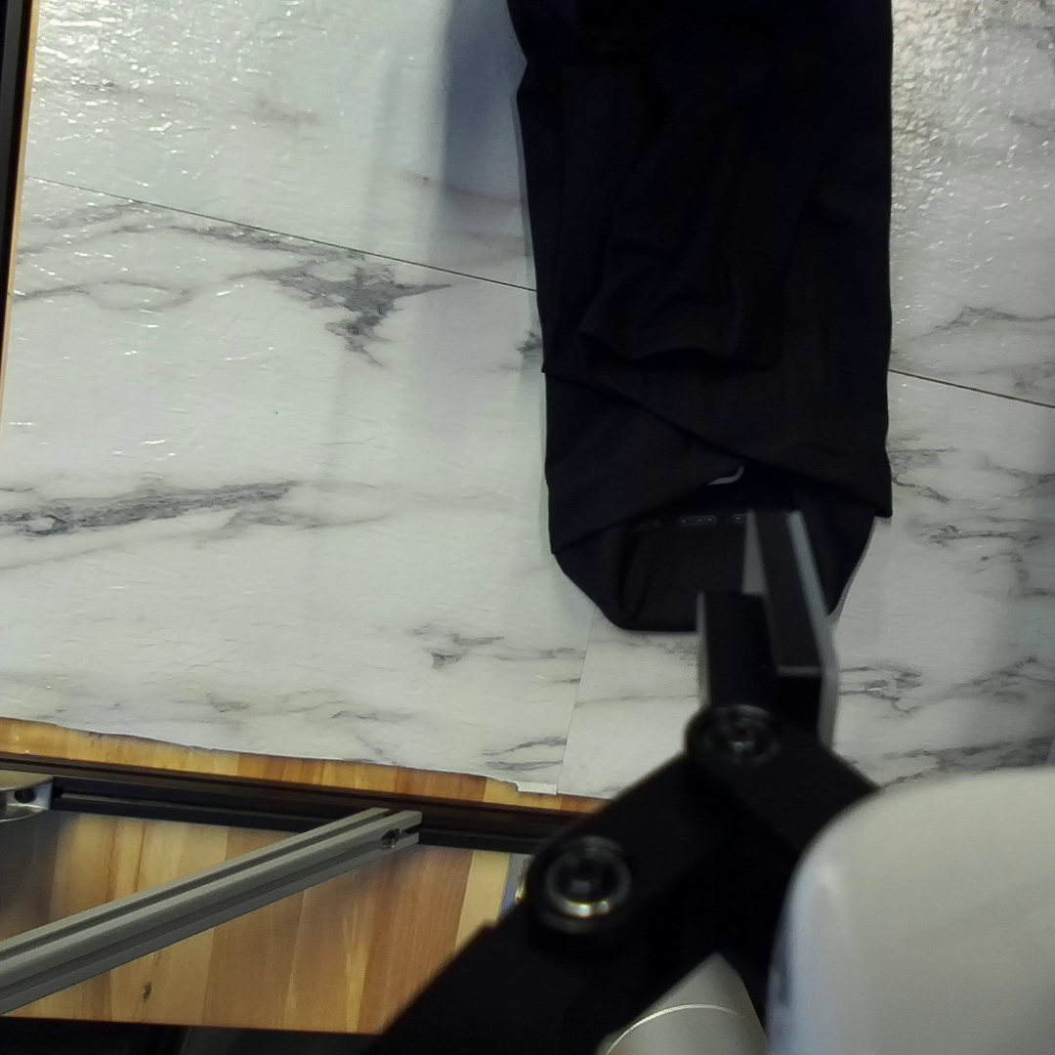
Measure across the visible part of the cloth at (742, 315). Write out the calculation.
True size ≈ 18.7 cm
Edge pixels: (539, 315), (889, 315)
Size in pixels = 889 − 539 = 350 px
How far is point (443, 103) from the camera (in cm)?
50.1
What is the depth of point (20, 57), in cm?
46.4
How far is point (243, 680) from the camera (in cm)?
54.9
